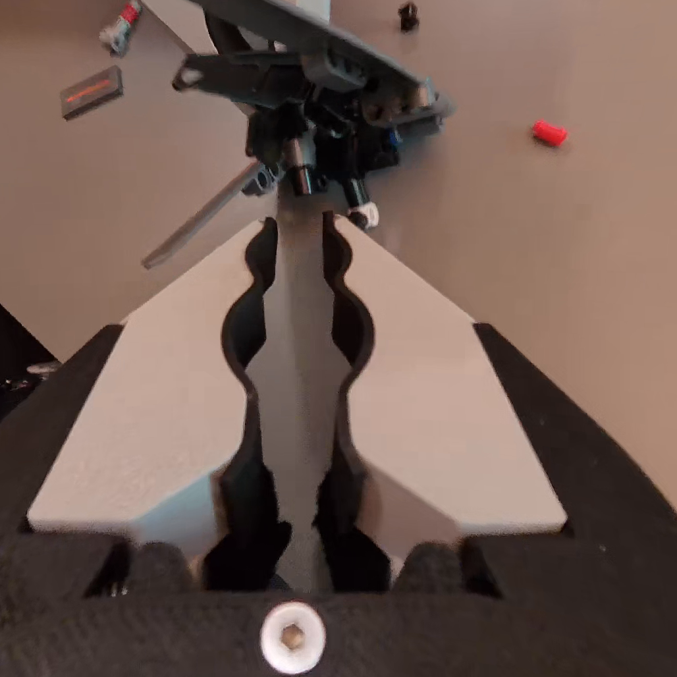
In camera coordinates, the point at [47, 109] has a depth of 9.4 in.
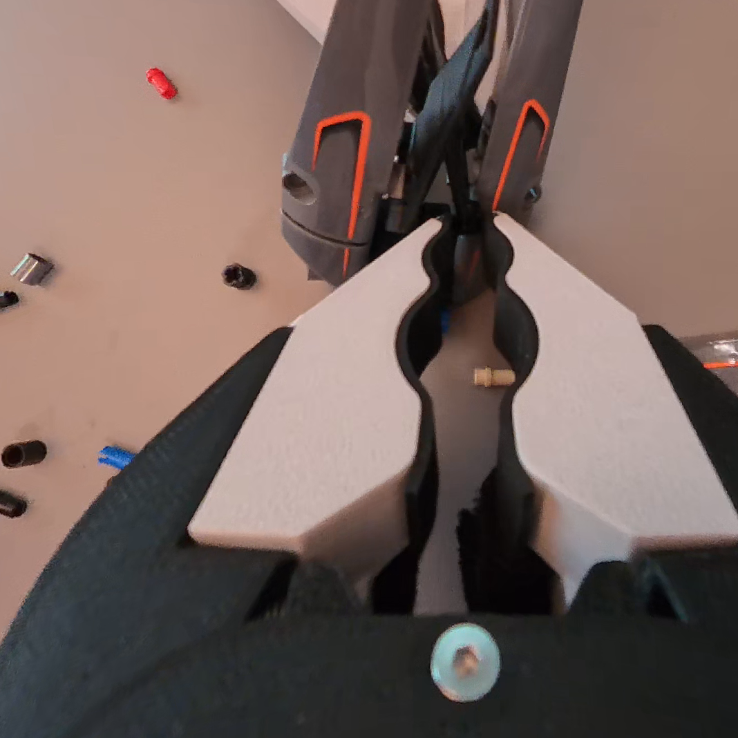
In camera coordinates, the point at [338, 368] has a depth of 3.5 in.
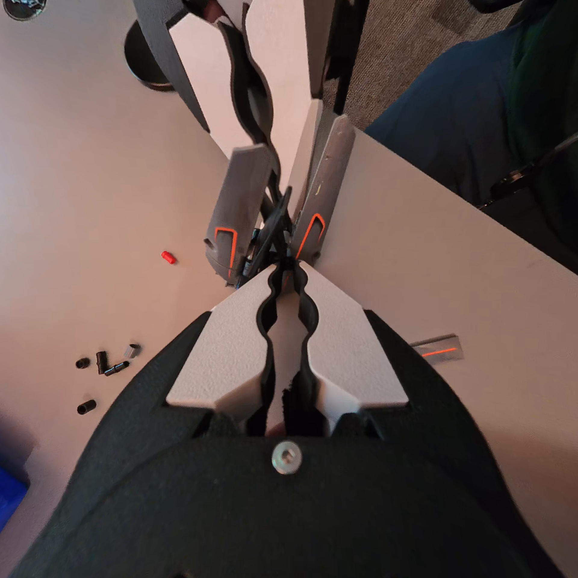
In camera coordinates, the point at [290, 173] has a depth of 5.0 in.
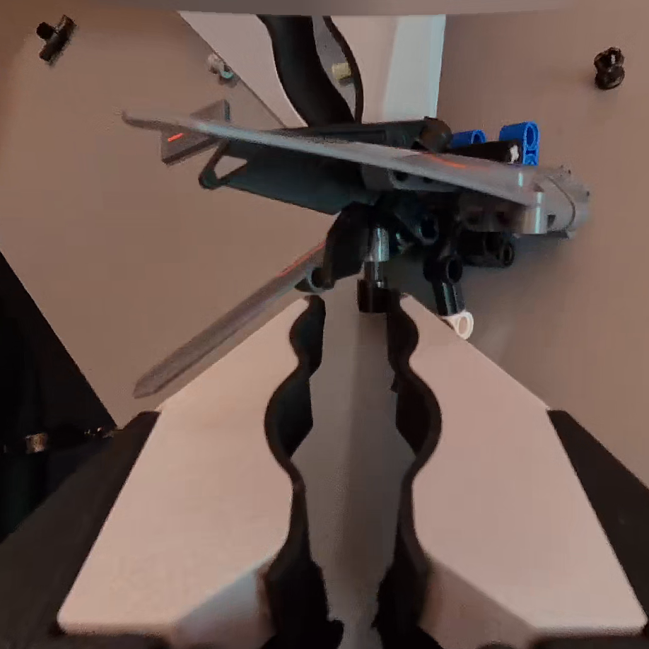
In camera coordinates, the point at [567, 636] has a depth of 2.3 in.
